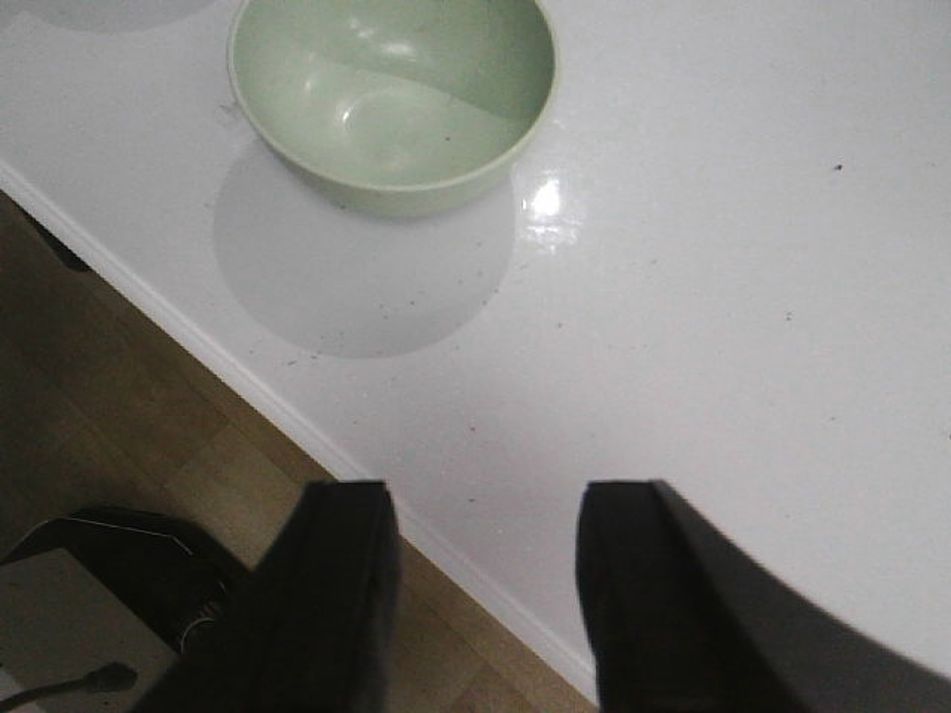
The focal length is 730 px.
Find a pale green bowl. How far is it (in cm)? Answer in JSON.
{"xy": [404, 104], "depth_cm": 35.6}
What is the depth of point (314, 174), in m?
0.280
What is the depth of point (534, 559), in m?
0.289
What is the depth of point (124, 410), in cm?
110.4
